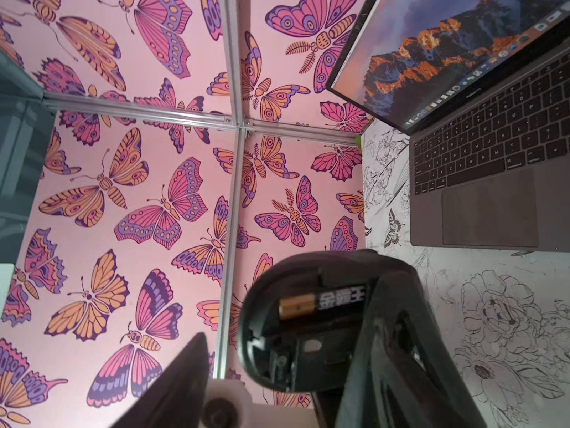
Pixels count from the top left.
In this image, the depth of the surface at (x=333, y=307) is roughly eleven centimetres.
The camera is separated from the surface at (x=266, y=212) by seventy-four centimetres.
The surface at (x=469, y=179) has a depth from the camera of thirty-five centimetres.
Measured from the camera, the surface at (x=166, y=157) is seventy-four centimetres away.
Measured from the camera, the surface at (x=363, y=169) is seventy-two centimetres away.
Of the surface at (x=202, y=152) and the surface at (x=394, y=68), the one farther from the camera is the surface at (x=202, y=152).
